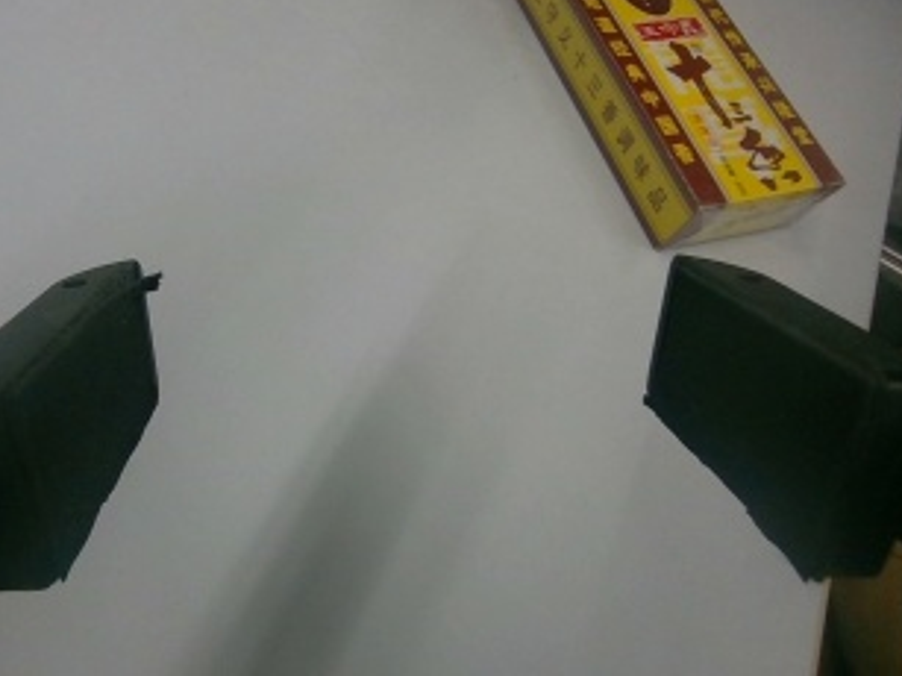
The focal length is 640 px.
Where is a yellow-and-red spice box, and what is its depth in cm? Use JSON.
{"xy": [715, 157], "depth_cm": 19.3}
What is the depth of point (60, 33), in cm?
19.7
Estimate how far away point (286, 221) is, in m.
0.182
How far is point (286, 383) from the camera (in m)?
0.161
